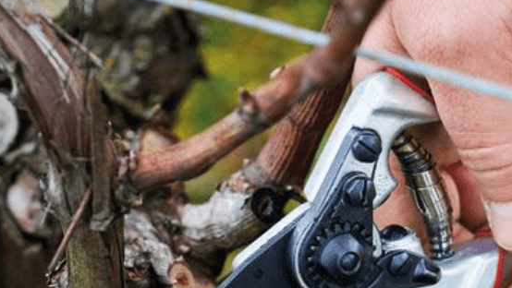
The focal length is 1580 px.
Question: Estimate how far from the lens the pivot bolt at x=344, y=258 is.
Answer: Approximately 37.8 cm.

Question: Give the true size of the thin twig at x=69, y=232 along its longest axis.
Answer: I'd put the thin twig at x=69, y=232 at 2.2 cm.

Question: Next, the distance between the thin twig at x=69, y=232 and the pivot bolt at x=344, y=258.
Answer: Roughly 6.7 cm in a straight line.

